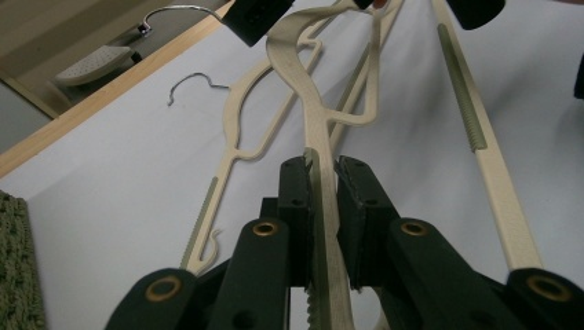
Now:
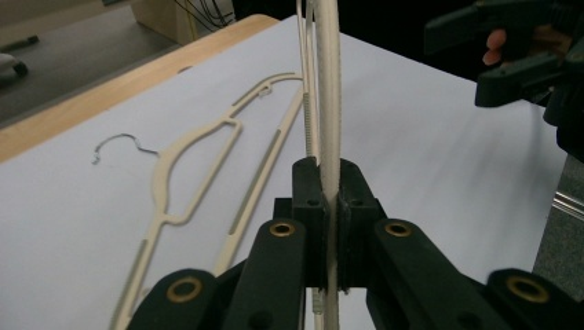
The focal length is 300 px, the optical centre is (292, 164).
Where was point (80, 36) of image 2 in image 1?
[178, 19]
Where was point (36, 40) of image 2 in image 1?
[146, 30]
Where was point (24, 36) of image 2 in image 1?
[132, 23]
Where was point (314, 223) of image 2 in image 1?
on the gripper
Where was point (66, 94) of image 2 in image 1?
hidden
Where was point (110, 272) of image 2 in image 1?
[181, 212]
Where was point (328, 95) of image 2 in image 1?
moved
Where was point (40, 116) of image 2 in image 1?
[129, 71]
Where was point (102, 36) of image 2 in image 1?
[195, 15]
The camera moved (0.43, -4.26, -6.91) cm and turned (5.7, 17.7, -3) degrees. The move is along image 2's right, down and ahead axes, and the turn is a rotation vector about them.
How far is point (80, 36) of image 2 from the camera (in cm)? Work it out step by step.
In image 1: (178, 19)
Lens distortion: small
With the camera's turn undone = (178, 19) rotated by (-5.7, -17.7, 3) degrees = (72, 23)
Parallax in y = 23 - 36 = -13 px
Pixels from centre = 23 - 164 = -141 px
Depth = (focal length * move down - pixels from centre * move ahead) / parallax = (300 * (-4.26) - (-141) * (-6.91)) / (-13) = (-1278 - 974.31) / (-13) = -2252.31 / (-13) = 173.3 cm
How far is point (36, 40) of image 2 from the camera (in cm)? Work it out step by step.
In image 1: (146, 30)
Lens distortion: small
With the camera's turn undone = (146, 30) rotated by (-5.7, -17.7, 3) degrees = (26, 27)
Parallax in y = 27 - 40 = -13 px
Pixels from centre = 27 - 164 = -137 px
Depth = (focal length * move down - pixels from centre * move ahead) / parallax = (300 * (-4.26) - (-137) * (-6.91)) / (-13) = (-1278 - 946.67) / (-13) = -2224.67 / (-13) = 171.1 cm
